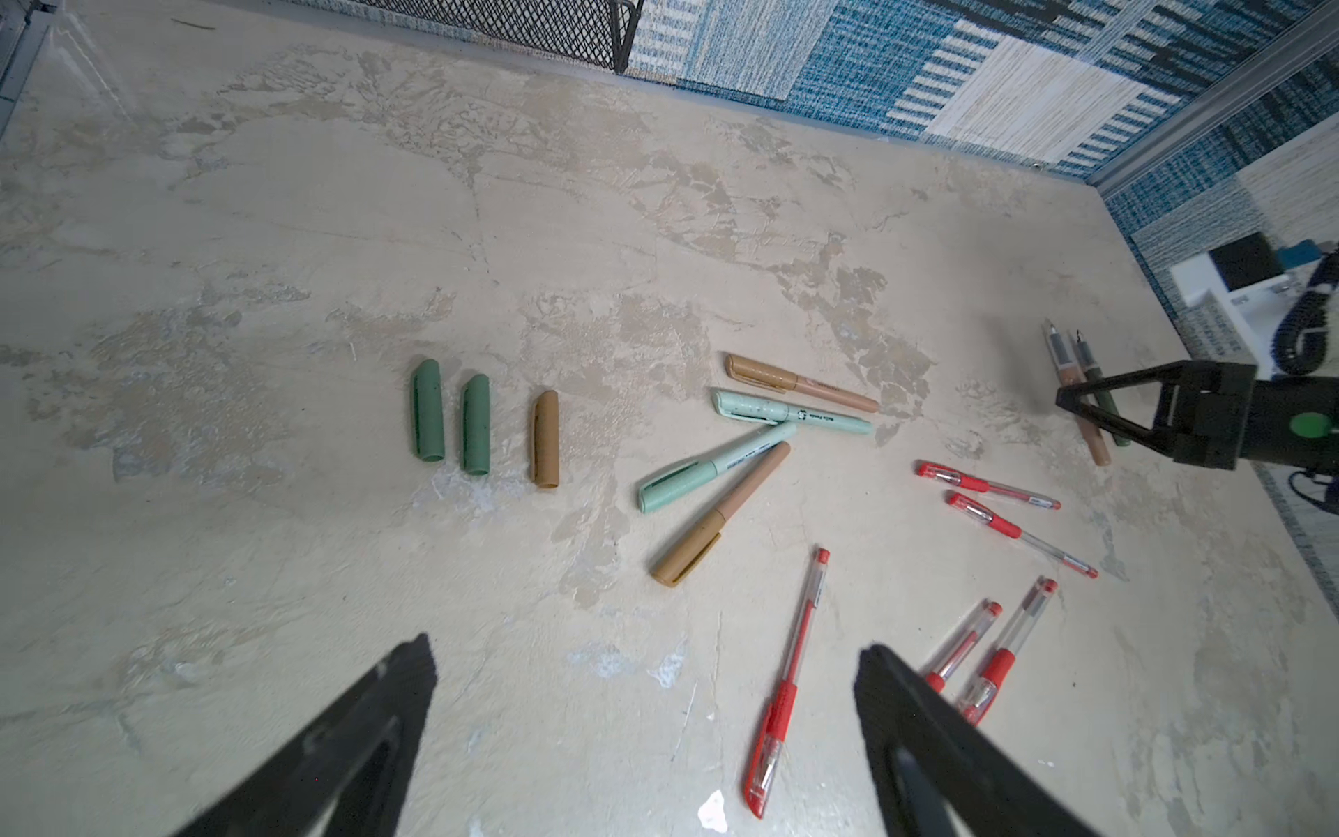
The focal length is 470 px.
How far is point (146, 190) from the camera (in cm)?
28.1
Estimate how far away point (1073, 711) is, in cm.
34.7
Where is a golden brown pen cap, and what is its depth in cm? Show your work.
Location: (546, 405)
Edges: (545, 391), (545, 488)
Span in the image = 488 - 391 = 97 px
Actual span ~ 5.7 cm
Distance = focal length * actual span / span in the image = 470 * 5.7 / 97 = 27.6 cm
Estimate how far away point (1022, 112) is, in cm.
59.3
